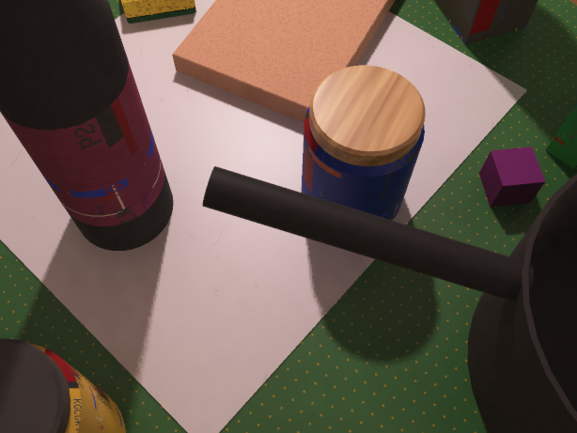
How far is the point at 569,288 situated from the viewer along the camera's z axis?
424 millimetres

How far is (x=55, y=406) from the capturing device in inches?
10.65

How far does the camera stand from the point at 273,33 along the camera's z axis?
0.514 m

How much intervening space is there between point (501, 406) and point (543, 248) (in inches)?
5.31

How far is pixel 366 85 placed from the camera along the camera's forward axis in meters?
0.377

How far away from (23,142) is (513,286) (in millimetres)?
275

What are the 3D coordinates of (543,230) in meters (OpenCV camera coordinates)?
(0.164, 0.009, 0.393)

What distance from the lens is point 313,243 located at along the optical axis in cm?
44.2

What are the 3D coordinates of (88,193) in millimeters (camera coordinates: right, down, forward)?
(-124, -14, 365)

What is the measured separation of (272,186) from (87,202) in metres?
0.138

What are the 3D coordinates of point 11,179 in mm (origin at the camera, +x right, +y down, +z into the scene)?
(-223, -30, 468)

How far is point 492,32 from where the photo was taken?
0.535 m

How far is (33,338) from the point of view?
16.05 inches

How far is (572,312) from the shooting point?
41.6cm

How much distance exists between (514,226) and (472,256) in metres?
0.162

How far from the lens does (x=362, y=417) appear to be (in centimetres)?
38.5
